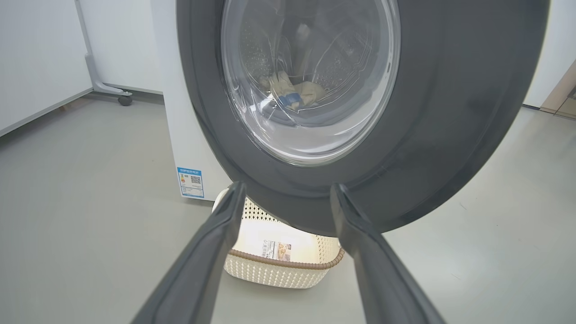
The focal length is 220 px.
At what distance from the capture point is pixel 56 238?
0.524 m

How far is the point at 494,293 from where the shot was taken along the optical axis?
0.573m

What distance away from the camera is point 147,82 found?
1131mm

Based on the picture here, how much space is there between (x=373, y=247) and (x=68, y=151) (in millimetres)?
1115

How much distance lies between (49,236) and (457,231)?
3.958 ft

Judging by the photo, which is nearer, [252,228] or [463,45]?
[463,45]

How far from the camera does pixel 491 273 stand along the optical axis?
2.049ft

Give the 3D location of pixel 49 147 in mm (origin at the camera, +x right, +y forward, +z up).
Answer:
(-905, 797, 41)

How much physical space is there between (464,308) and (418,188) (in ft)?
1.833

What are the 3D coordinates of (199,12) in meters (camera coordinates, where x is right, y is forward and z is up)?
(-0.149, 0.364, 0.247)

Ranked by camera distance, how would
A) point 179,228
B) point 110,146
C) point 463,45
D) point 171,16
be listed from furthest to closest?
1. point 110,146
2. point 179,228
3. point 171,16
4. point 463,45

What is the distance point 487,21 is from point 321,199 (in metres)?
0.249

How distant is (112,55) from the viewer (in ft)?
3.458

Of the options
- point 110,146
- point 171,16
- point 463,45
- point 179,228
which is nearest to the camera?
point 463,45

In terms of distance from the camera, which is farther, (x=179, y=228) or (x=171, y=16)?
(x=179, y=228)

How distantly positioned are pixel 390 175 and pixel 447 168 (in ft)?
0.180

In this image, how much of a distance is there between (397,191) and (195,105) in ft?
1.314

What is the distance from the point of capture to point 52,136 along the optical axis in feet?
2.796

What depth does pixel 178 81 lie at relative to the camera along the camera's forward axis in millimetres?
467

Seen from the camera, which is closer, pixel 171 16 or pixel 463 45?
pixel 463 45

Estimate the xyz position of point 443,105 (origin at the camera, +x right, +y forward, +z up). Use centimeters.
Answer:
(13.5, 18.8, 4.5)

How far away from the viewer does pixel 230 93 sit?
1.480ft

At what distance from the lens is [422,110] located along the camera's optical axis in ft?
0.666
